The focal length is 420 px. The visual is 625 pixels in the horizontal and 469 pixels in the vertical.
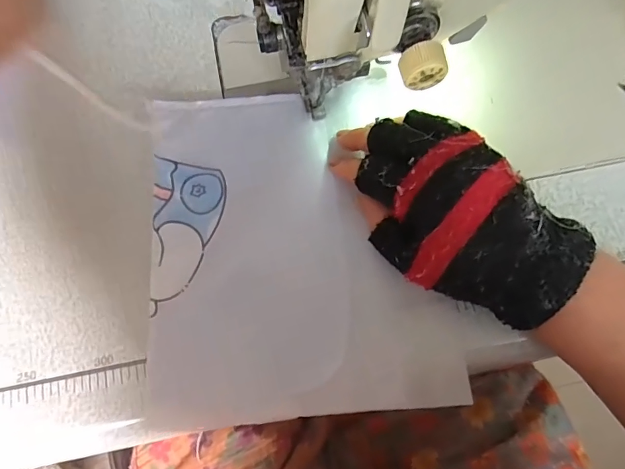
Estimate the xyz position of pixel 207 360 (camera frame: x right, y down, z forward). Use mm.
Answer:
(-62, 75, 251)

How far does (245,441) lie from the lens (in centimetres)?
35.6

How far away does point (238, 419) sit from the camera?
243mm

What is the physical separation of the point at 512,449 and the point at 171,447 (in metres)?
0.294

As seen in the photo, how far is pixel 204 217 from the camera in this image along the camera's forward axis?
0.286 metres

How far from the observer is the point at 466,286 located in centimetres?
23.8

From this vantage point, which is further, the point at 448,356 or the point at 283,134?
the point at 283,134

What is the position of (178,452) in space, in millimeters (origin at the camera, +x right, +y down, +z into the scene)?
(-110, 179, 346)

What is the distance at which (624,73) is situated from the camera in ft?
1.058

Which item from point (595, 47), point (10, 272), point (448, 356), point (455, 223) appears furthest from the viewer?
point (595, 47)

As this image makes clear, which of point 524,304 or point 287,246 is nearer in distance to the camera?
point 524,304

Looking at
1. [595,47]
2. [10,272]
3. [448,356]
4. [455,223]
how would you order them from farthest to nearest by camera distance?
[595,47] > [10,272] > [448,356] > [455,223]

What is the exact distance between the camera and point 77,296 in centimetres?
28.1

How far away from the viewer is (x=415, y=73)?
17.8cm

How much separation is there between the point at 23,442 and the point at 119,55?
0.281 meters

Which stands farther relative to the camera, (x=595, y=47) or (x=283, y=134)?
(x=595, y=47)

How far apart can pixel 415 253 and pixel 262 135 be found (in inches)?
5.42

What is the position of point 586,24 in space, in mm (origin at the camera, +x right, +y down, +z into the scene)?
(220, -168, 346)

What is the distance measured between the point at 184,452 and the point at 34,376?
0.138 m

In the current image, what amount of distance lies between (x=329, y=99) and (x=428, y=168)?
116 mm

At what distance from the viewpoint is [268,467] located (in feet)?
1.187

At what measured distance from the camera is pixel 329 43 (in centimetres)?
23.1

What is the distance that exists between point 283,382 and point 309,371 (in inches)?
0.67
